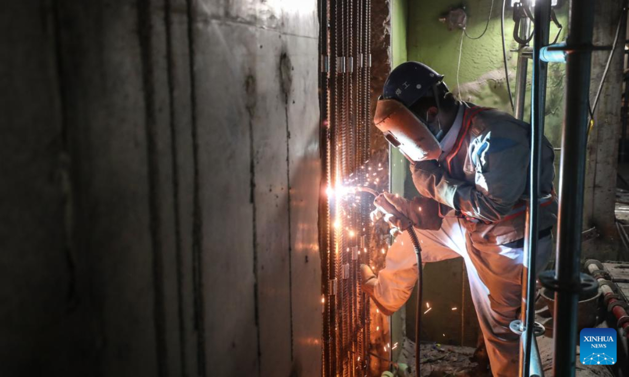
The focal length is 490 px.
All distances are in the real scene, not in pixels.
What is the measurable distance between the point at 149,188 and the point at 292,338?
1209 mm

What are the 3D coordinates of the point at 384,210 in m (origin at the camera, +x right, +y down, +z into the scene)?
(0.54, 0.17, 3.76)

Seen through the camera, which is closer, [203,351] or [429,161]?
[203,351]

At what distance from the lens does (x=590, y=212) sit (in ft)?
19.2

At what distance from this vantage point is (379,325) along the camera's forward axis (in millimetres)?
4465

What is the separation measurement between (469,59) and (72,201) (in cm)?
545

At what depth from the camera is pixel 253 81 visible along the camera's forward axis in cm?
166

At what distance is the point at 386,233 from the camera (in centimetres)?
449

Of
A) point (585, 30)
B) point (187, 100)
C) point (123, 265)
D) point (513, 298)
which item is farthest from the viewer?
point (513, 298)

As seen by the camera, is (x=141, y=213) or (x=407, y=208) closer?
(x=141, y=213)

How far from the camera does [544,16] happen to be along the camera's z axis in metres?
1.76

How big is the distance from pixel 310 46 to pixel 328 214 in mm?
1043

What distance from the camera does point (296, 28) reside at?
6.78ft

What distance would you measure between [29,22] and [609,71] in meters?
6.17

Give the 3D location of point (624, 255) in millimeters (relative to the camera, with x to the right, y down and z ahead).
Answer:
(3767, 818, 5934)

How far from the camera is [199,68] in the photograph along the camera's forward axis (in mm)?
1341

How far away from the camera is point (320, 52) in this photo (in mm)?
2582

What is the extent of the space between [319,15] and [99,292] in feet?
6.36

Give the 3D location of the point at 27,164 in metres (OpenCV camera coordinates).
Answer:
(-0.48, -0.04, 0.82)

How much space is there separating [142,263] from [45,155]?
374mm

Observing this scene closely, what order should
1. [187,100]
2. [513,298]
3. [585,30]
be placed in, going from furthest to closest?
1. [513,298]
2. [585,30]
3. [187,100]

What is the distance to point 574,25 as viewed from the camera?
5.27ft

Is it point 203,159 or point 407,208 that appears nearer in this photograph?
point 203,159
